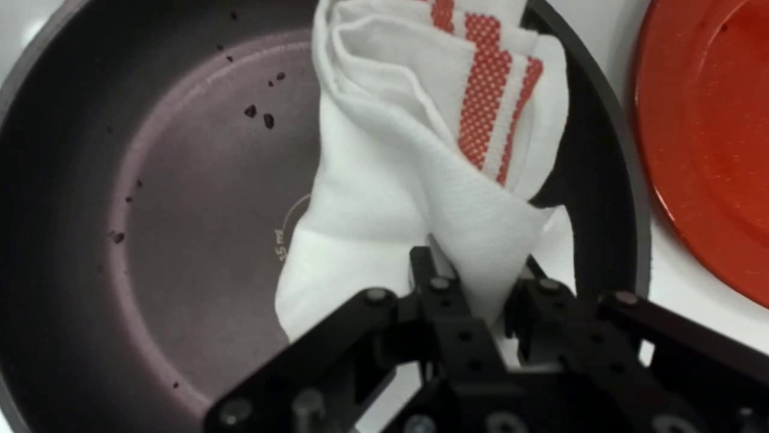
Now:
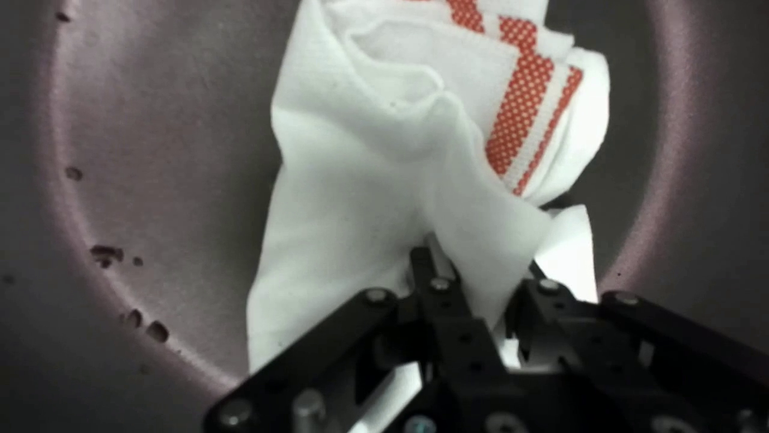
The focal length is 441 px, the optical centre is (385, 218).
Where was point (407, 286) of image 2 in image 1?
moved
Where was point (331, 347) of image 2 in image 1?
on the gripper
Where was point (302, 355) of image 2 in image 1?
on the gripper
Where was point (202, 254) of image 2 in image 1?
[226, 246]
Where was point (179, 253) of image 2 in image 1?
[213, 243]
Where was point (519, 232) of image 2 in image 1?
moved
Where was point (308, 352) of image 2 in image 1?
on the gripper
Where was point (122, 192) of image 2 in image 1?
[190, 200]
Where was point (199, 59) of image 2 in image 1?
[250, 130]
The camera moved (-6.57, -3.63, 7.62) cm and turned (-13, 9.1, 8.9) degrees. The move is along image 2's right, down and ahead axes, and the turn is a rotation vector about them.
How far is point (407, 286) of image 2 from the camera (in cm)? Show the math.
Match in image 1: it moved, so can't triangulate
Depth by eye ≈ 14.6 cm
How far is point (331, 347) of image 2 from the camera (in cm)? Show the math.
Match in image 1: it moves with the camera, so can't triangulate
Depth by eye ≈ 9.9 cm
